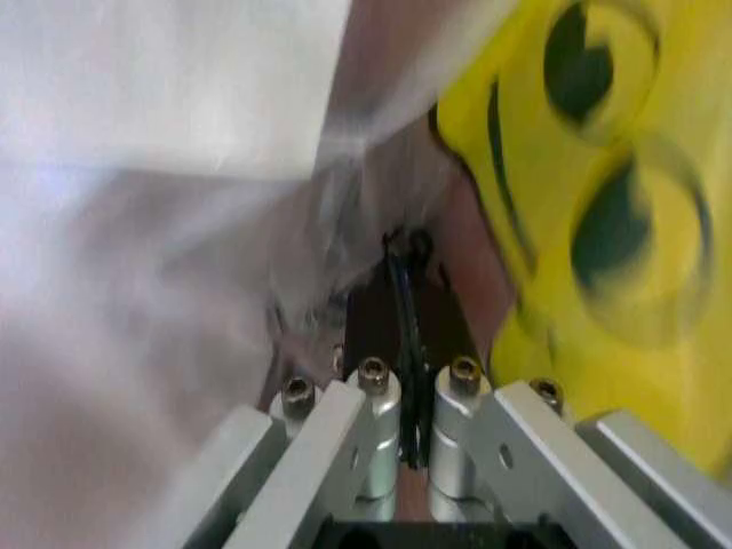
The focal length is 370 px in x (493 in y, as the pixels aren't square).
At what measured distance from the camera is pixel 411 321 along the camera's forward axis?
0.108 metres

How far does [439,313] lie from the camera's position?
0.116m
